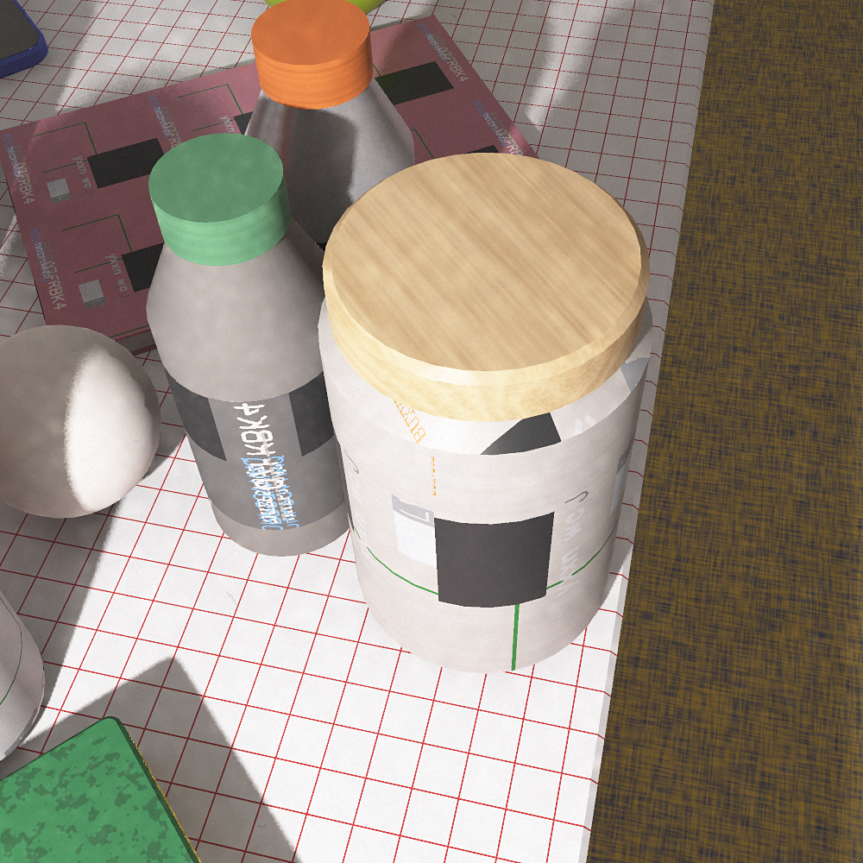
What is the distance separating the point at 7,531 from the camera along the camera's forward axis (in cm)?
34.4

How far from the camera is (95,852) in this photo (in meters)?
0.26

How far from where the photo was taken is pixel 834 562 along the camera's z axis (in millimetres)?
1128

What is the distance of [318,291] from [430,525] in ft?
0.21

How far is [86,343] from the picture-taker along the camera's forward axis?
12.56 inches

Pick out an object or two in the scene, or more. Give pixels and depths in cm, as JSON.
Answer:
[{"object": "ball", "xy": [72, 421], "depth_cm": 30.7}, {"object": "jar", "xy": [485, 400], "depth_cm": 21.5}]

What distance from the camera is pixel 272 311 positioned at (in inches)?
10.32

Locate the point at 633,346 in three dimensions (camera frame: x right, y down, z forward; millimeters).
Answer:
(41, -17, 230)

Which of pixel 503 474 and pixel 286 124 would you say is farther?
pixel 286 124

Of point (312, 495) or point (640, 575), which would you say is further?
point (640, 575)

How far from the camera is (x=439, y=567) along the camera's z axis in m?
0.26

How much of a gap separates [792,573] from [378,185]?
0.97m

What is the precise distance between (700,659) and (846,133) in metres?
0.83

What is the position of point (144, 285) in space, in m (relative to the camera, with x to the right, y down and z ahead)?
(-0.100, -0.051, 0.391)

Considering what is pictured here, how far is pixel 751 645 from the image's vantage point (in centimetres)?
107.7

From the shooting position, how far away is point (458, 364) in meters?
0.21

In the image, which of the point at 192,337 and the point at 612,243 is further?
the point at 192,337

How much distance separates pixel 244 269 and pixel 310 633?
11.4 centimetres
